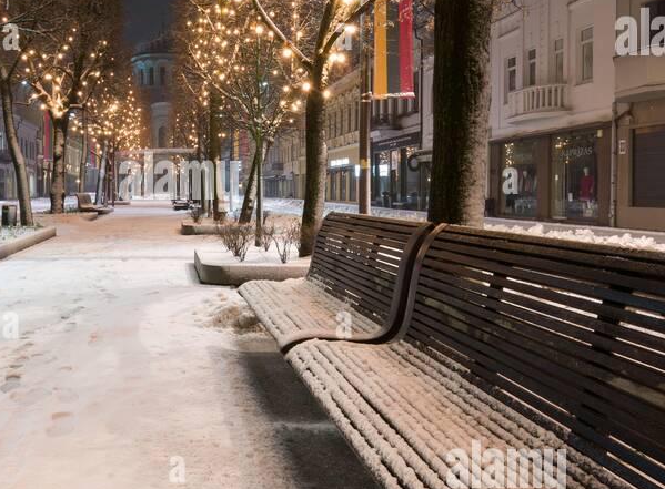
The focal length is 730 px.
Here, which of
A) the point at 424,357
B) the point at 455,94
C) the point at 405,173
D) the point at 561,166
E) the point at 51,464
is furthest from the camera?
the point at 405,173

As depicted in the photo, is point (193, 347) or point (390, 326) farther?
point (193, 347)

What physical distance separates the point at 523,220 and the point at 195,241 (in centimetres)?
1648

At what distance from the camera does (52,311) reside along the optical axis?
7983 millimetres

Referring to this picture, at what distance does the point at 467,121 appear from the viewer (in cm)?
552

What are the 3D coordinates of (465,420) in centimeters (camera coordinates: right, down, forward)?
(52, 73, 323)

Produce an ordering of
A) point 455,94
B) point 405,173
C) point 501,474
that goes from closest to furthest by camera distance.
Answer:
point 501,474 < point 455,94 < point 405,173

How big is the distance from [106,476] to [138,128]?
67519 mm

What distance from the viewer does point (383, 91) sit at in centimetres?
1339

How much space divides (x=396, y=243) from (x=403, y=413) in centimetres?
225

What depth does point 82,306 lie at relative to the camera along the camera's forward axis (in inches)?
329

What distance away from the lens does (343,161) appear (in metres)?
58.5

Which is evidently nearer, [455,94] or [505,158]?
[455,94]

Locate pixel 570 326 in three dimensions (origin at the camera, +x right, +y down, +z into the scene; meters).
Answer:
(0.90, 0.32, 3.14)

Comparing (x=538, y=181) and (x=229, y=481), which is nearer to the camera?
(x=229, y=481)

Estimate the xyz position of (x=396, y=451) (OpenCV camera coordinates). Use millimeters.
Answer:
(224, 781, 2888)

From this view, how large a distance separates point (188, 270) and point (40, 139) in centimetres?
6593

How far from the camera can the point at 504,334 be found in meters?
3.64

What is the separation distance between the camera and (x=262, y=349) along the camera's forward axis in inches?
258

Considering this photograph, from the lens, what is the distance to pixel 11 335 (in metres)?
6.55

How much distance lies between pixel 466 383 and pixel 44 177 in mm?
73995

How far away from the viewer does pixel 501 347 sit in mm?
3628

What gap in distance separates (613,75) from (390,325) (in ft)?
79.8
